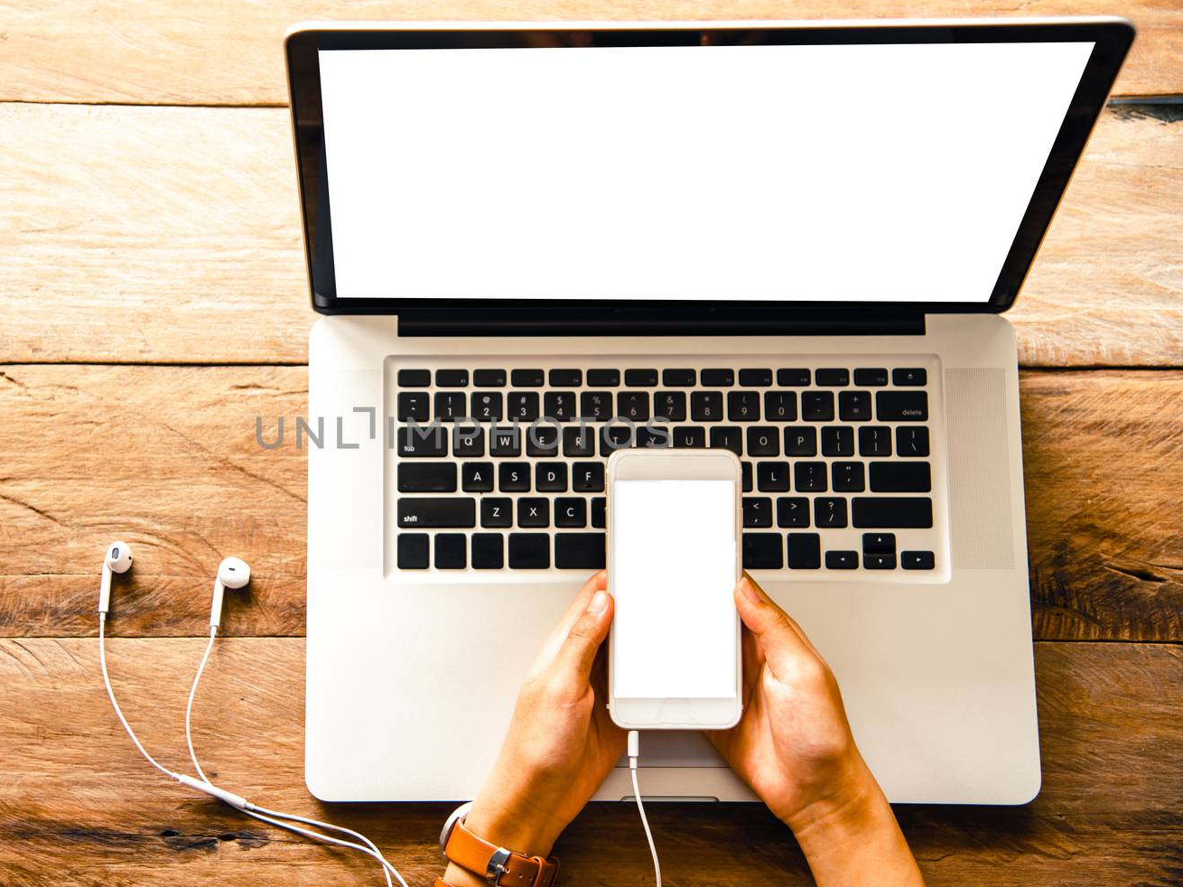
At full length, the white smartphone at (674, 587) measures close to 5.3in.
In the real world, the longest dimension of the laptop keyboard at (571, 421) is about 10.7in.
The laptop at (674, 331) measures 16.7in across.
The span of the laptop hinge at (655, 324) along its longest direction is 10.5in.
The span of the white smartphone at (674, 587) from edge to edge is 2.4in.
